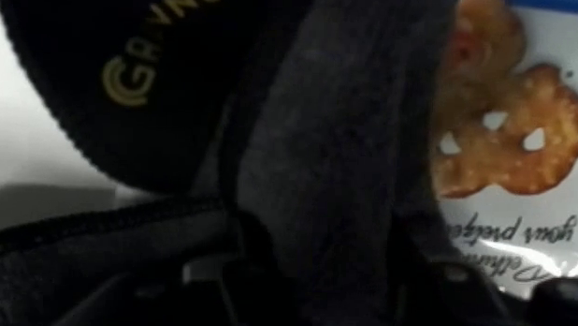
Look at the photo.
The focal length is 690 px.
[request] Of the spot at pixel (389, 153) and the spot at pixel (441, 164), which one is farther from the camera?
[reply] That's the spot at pixel (441, 164).
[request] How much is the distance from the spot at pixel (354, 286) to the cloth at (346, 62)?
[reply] Approximately 41 mm.
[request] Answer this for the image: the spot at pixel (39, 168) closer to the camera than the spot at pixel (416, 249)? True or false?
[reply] False
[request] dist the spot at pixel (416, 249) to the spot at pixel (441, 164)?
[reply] The distance is about 57 mm.
